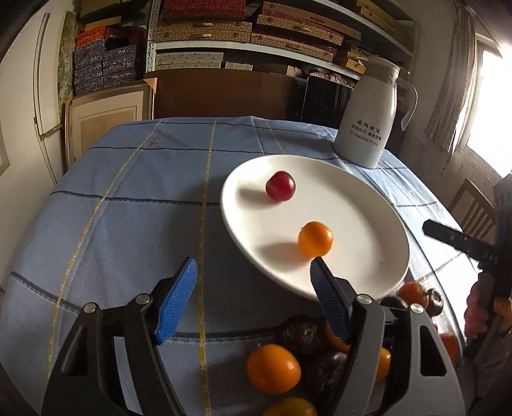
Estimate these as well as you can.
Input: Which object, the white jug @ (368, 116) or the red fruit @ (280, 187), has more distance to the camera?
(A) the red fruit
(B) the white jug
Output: B
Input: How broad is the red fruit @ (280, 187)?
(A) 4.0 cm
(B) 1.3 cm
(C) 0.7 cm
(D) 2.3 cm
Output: A
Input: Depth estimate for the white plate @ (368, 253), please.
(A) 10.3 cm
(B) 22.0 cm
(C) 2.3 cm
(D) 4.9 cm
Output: B
